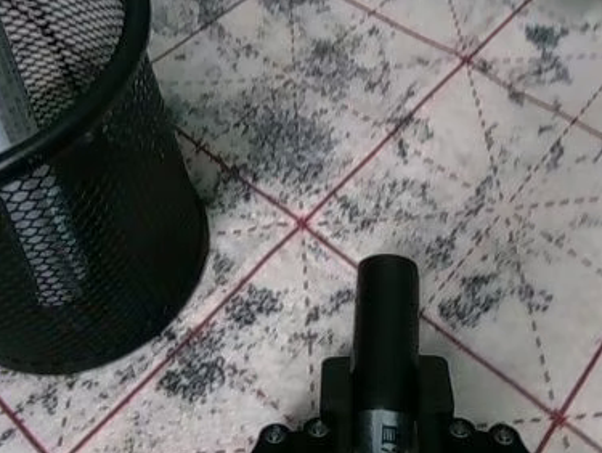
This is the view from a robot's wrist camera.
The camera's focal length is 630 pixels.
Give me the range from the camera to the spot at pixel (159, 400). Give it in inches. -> About 7.5 inches
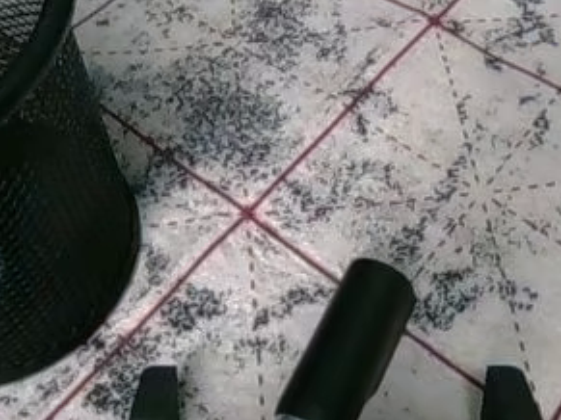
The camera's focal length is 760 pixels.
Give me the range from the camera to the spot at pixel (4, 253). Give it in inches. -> About 6.3 inches
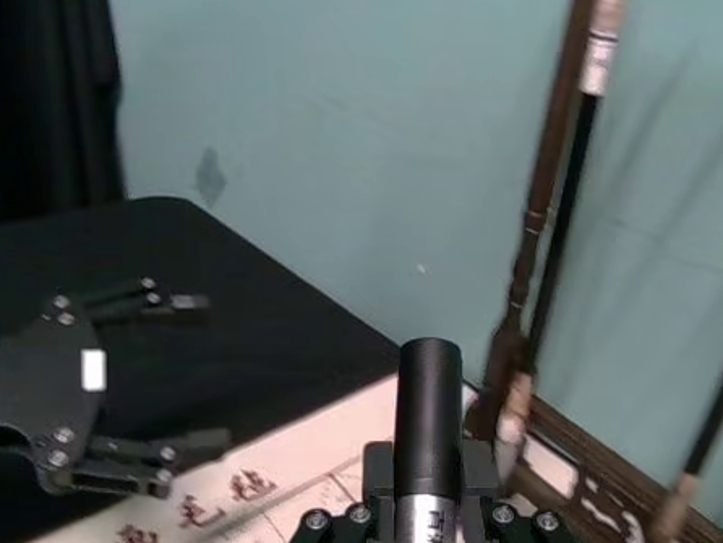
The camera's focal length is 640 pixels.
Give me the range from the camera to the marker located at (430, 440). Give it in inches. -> About 6.3 inches
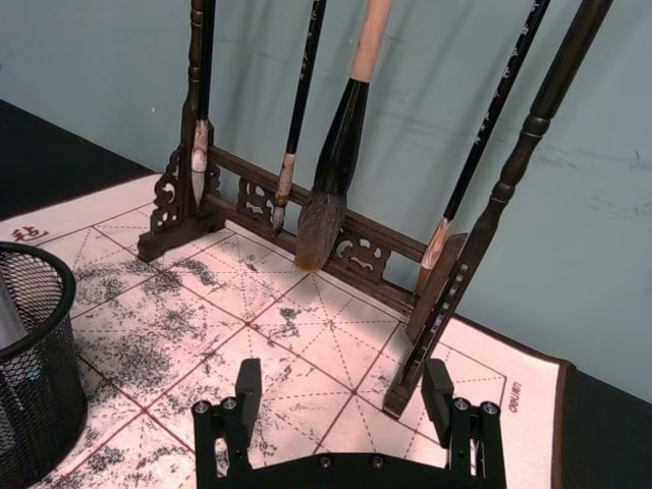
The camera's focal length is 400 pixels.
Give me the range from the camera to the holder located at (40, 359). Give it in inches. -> About 6.9 inches
